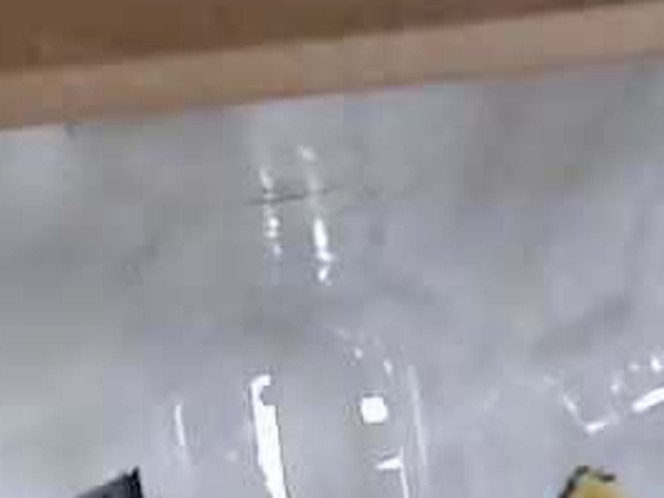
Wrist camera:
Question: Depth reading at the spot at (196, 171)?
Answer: ~0.151 m

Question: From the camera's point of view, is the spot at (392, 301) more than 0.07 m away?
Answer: yes

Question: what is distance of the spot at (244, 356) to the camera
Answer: ~0.155 m

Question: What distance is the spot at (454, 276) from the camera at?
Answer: ~0.158 m

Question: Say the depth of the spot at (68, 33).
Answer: ~0.143 m

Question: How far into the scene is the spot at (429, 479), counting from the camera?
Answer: ~0.162 m

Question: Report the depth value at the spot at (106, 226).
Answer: ~0.150 m

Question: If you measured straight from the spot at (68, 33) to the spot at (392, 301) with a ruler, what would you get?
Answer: ~0.056 m

